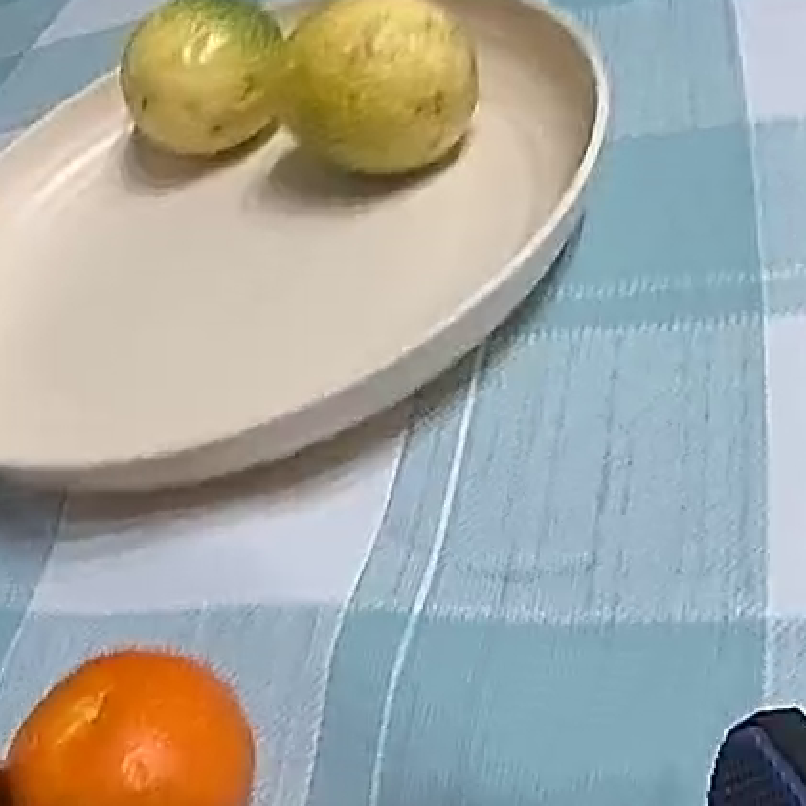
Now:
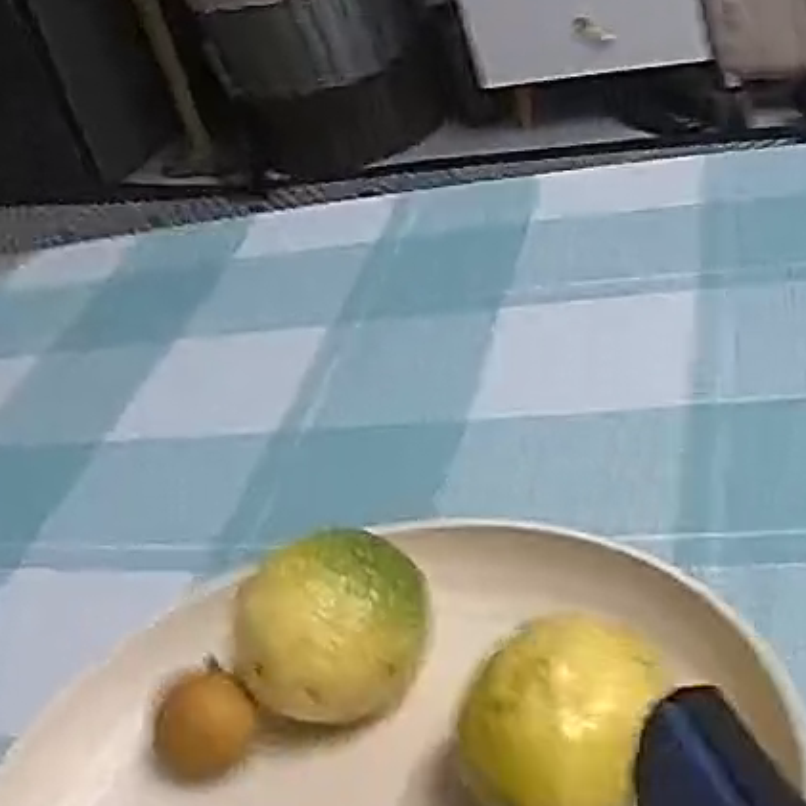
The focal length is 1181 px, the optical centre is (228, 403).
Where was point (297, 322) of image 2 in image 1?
out of view
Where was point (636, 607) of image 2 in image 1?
[457, 23]
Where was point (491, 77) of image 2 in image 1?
out of view
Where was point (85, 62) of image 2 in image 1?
out of view
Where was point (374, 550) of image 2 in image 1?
out of view
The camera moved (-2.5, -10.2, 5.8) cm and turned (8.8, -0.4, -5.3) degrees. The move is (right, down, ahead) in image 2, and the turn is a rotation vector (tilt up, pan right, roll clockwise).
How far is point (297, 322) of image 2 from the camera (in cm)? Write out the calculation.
In image 1: out of view, so can't triangulate
Depth by eye ~ 50.4 cm
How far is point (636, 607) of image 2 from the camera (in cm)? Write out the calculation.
In image 1: (457, 23)
Lens distortion: too large to triangulate
Depth by eye ~ 27.4 cm
